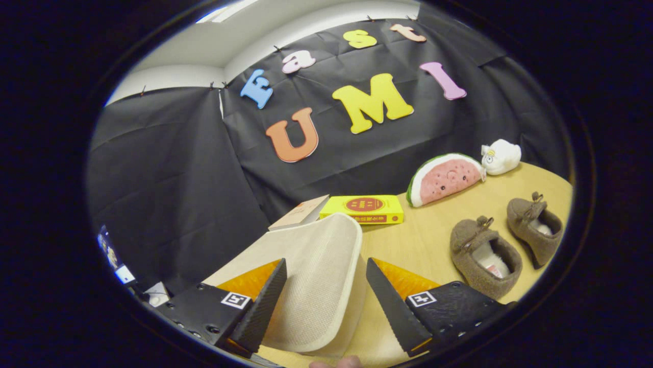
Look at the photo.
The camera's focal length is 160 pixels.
Question: What's the distance to the spot at 361,166 from the camera position?
Options: 383 millimetres | 834 millimetres | 1230 millimetres | 565 millimetres
Answer: 834 millimetres

Question: Give me the depth of the wooden table at 424,240.
Options: 212 millimetres | 324 millimetres
Answer: 324 millimetres

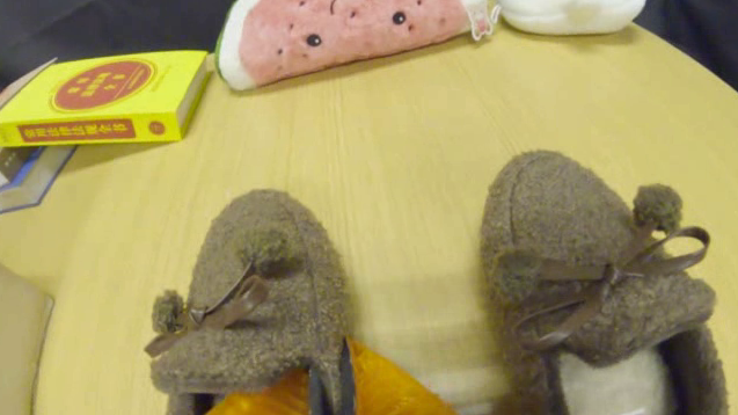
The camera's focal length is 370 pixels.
Question: What's the distance to the stacked books at 81,117 from the camera position?
Options: 158 millimetres | 300 millimetres
Answer: 300 millimetres

Question: Give me the depth of the spot at 386,82.
Options: 657 millimetres | 362 millimetres | 199 millimetres | 1193 millimetres
Answer: 362 millimetres

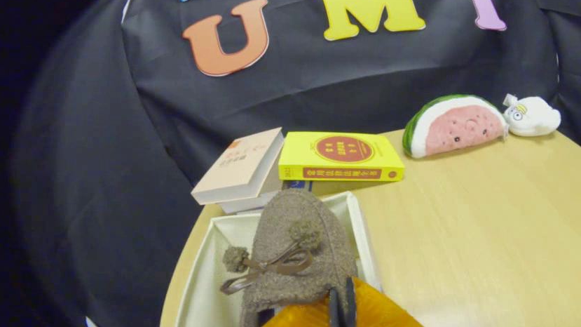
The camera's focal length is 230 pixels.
Question: What's the distance to the yellow book at 340,156 from the camera position?
Options: 704 millimetres | 475 millimetres
Answer: 475 millimetres

Question: Give me the depth of the open white storage box at 195,295.
Options: 277 millimetres | 194 millimetres
Answer: 194 millimetres

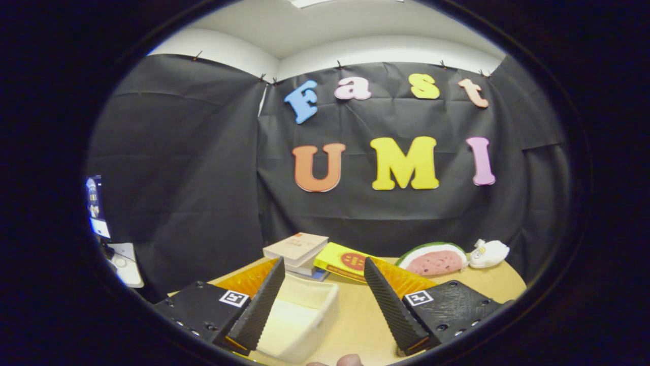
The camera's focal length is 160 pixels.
Question: What's the distance to the yellow book at 342,261 from the camera position?
Options: 523 millimetres | 734 millimetres | 1030 millimetres | 1445 millimetres
Answer: 523 millimetres

Question: Give me the depth of the watermelon-slice toy at 432,258.
Options: 908 millimetres | 445 millimetres | 218 millimetres | 107 millimetres
Answer: 445 millimetres

